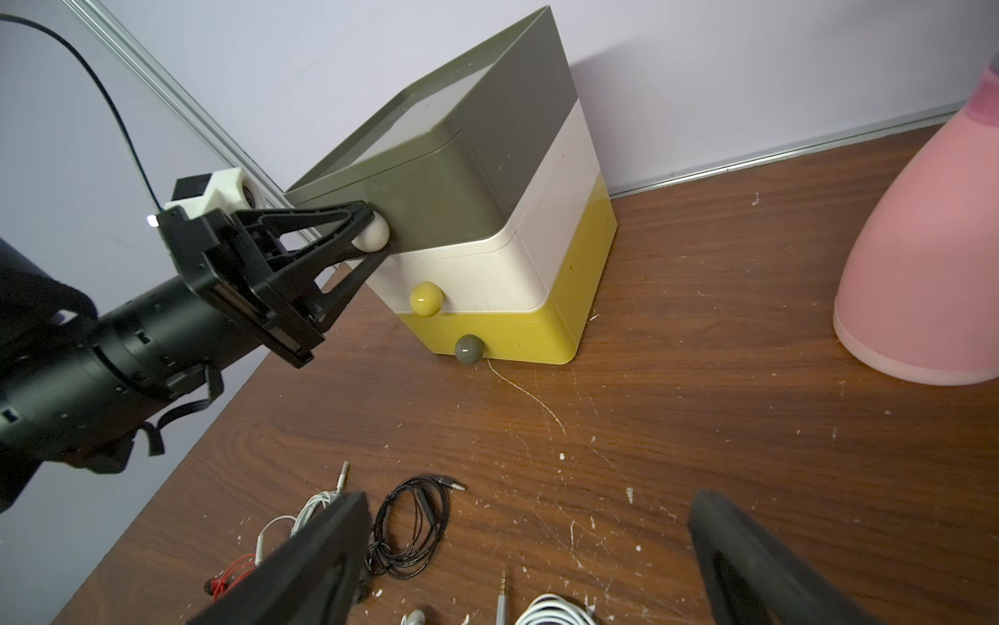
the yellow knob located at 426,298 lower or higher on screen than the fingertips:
higher
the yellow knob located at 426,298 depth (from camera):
12 inches
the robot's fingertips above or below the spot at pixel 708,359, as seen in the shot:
below
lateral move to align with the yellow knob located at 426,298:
3 inches to the left
